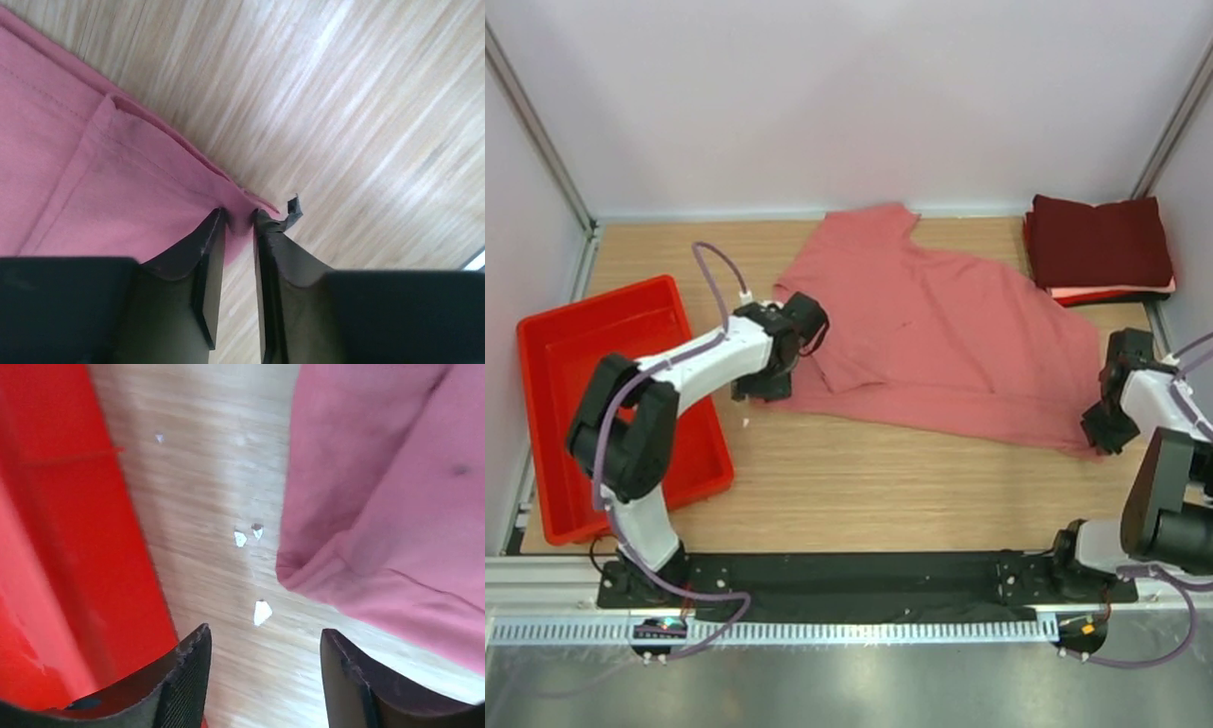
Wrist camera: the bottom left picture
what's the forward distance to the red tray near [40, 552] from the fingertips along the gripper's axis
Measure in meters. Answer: Still 0.010m.
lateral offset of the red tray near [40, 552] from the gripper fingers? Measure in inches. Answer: 3.1in to the left to line up with the red tray near [40, 552].
